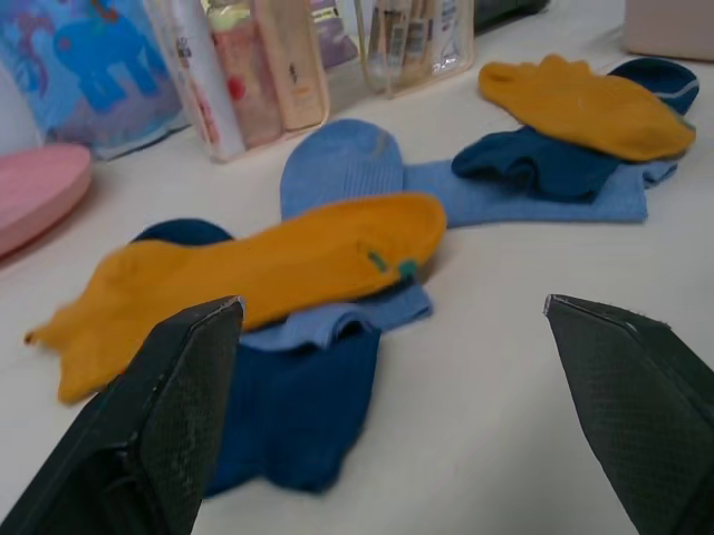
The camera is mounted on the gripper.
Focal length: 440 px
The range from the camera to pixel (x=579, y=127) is 0.273 metres.
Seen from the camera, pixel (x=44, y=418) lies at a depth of 0.187 metres.
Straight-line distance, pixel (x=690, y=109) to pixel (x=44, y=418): 0.412 metres.
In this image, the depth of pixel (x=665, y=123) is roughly 0.246 metres.
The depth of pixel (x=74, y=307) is 0.233 metres.
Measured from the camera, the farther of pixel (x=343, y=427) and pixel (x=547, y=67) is pixel (x=547, y=67).
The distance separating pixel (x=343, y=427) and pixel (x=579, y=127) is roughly 0.236 metres.
